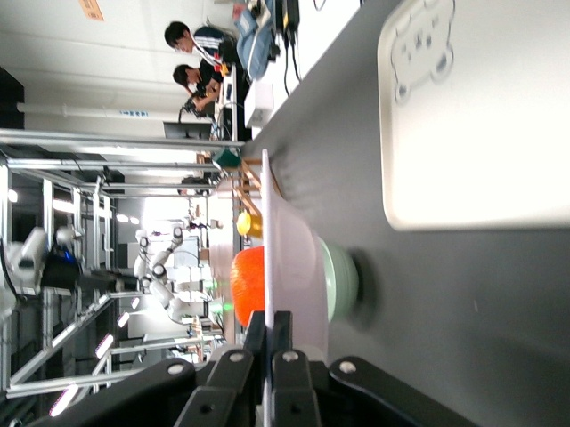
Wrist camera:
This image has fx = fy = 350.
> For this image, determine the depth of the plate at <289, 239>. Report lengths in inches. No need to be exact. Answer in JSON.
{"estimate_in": 7}
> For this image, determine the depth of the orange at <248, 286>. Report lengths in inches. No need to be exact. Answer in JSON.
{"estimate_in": 9}
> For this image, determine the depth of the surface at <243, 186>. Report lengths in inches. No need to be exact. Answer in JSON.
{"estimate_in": 46}
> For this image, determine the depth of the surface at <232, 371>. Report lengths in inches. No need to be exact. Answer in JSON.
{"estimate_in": 4}
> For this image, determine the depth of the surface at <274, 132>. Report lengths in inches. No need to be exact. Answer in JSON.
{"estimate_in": 41}
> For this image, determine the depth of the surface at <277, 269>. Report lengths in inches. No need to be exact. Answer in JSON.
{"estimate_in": 6}
